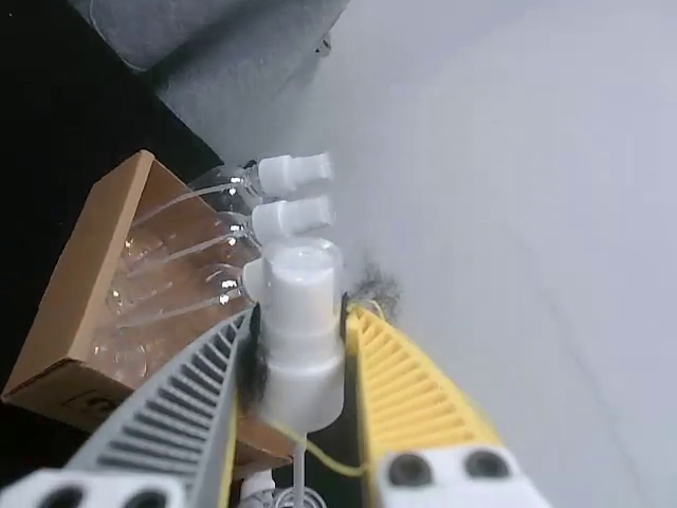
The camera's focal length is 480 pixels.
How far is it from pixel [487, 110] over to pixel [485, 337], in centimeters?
Approximately 49.7 cm.
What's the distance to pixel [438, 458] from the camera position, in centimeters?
Depth: 8.0 cm.
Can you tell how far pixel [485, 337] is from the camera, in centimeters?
88.5 cm or so.
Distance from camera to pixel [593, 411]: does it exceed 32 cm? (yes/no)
Yes.
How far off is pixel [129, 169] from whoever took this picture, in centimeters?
I'd estimate 29.5 cm.
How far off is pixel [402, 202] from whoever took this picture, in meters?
The camera is 1.120 m from pixel [402, 202].
